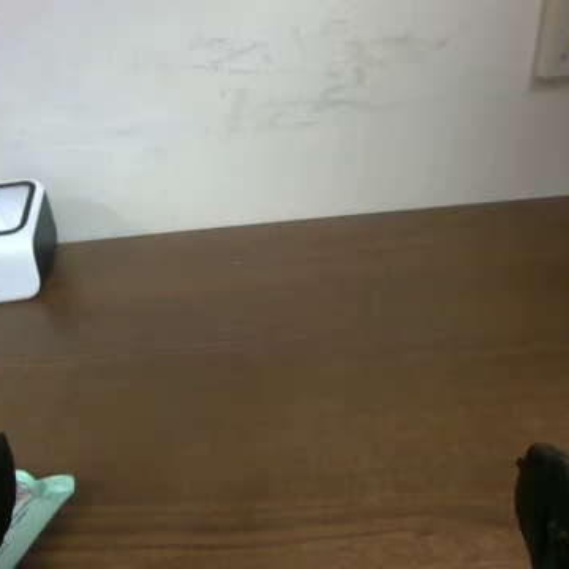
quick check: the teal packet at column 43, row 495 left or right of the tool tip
left
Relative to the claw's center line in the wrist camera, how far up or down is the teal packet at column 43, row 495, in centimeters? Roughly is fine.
15 down
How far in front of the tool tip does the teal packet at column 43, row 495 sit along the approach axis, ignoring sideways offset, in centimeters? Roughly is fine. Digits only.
14
